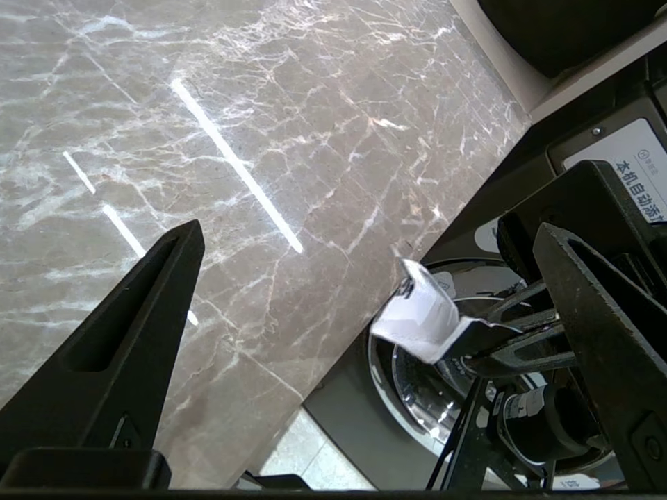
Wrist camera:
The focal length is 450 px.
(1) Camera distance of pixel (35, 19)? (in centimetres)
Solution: Estimated at 23.3 cm.
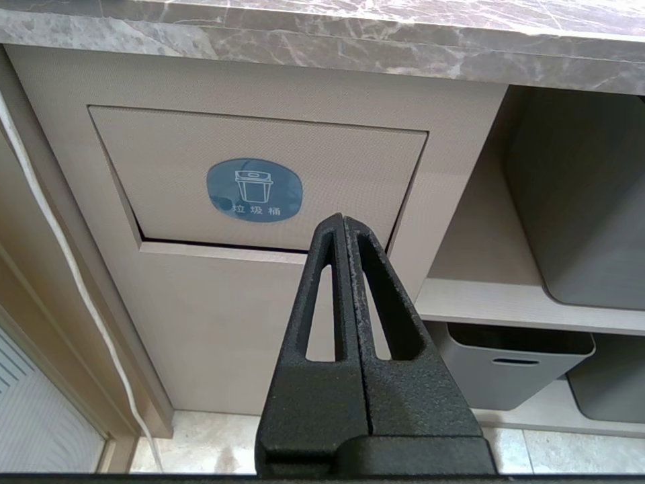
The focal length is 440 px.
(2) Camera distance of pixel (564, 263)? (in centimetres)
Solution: Estimated at 62.1 cm.
